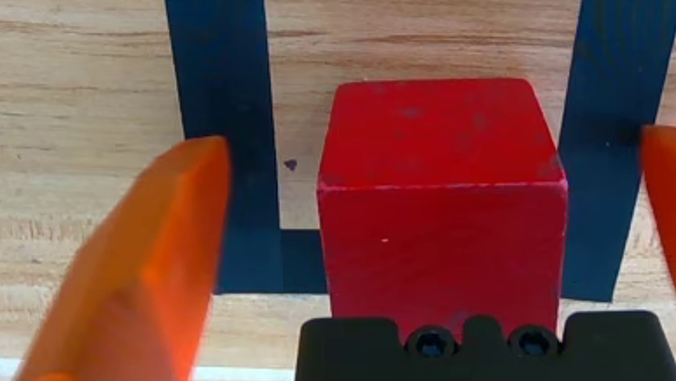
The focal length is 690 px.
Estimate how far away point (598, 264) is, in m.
0.165
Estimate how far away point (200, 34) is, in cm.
13.9
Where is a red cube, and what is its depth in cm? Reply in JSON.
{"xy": [441, 194], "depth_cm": 10.6}
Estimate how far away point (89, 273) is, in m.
0.096
